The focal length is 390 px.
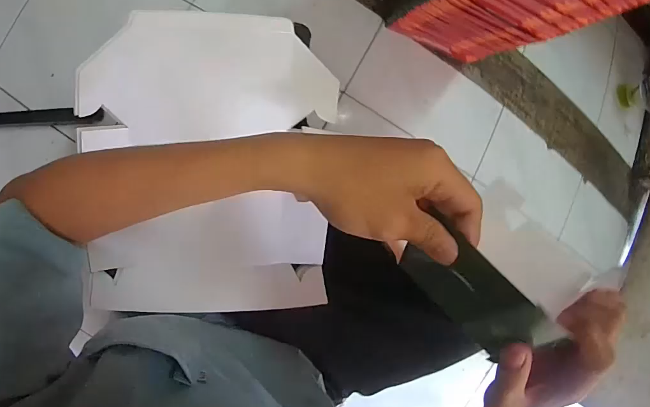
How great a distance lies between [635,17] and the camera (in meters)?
0.712

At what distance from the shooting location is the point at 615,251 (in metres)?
0.842

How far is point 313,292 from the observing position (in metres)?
0.468

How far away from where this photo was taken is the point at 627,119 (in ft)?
2.620

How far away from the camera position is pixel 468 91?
2.237 ft

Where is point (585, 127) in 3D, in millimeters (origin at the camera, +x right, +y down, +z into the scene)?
(612, -153, 755)

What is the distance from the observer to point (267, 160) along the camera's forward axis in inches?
8.40

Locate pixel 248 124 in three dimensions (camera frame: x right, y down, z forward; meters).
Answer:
(-0.080, -0.082, 0.401)

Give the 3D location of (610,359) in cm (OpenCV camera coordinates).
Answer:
(16.2, 9.5, 16.5)

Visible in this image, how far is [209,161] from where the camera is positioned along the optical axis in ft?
0.713

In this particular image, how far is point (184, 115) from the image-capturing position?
0.372 metres

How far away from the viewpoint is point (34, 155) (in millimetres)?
482
